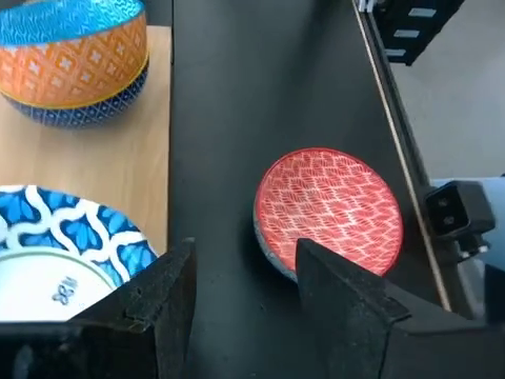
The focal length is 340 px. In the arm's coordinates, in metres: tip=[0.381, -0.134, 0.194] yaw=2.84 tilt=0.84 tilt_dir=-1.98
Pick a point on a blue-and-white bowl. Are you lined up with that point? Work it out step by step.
Blue-and-white bowl: at (18, 254)
Spot straight below the gripper: (202, 326)
Error right in the picture ≈ -0.124 m
Error up in the picture ≈ 0.033 m
Picture right, in the arm's axes = (cos(yaw), sin(yaw)) = (cos(2.84), sin(2.84)) = (-0.955, 0.297)
Picture up, in the arm's axes = (-sin(yaw), cos(yaw)) = (-0.297, -0.955)
Move = error right × picture right + error up × picture up = -0.124 × (-0.955, 0.297) + 0.033 × (-0.297, -0.955) = (0.109, -0.068) m
Target = tip + move = (0.381, -0.134) + (0.109, -0.068) = (0.490, -0.202) m
Length of the move = √(0.109² + (-0.068)²) = 0.128 m
Lined up (within 0.02 m)? 0.128 ≥ 0.02, so no
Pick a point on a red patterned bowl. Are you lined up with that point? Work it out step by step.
Red patterned bowl: at (326, 203)
Spot straight below the gripper: (202, 326)
Error right in the picture ≈ 0.115 m
Error up in the picture ≈ 0.109 m
Picture right, in the arm's axes = (cos(yaw), sin(yaw)) = (cos(2.84), sin(2.84)) = (-0.955, 0.297)
Picture up, in the arm's axes = (-sin(yaw), cos(yaw)) = (-0.297, -0.955)
Move = error right × picture right + error up × picture up = 0.115 × (-0.955, 0.297) + 0.109 × (-0.297, -0.955) = (-0.142, -0.070) m
Target = tip + move = (0.381, -0.134) + (-0.142, -0.070) = (0.239, -0.204) m
Length of the move = √((-0.142)² + (-0.070)²) = 0.158 m
Lined up (within 0.02 m)? 0.158 ≥ 0.02, so no
